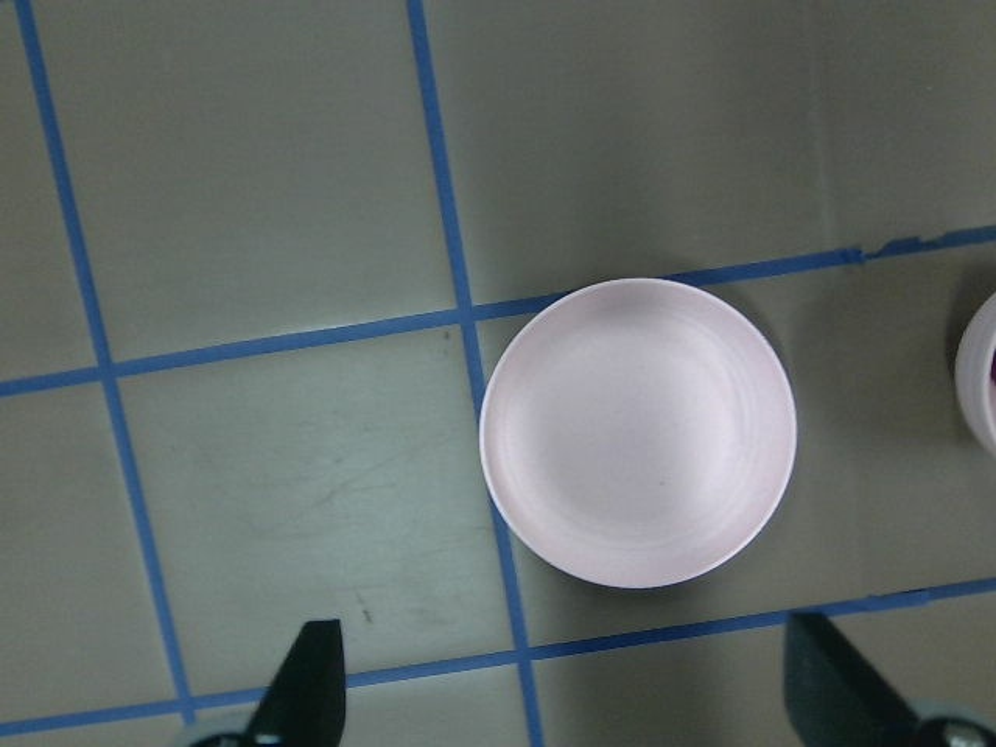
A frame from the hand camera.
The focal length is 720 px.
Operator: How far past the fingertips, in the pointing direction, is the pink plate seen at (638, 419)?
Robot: Approximately 32.0 cm
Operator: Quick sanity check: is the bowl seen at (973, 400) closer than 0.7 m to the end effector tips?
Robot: Yes
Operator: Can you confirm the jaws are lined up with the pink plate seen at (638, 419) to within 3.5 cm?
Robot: No
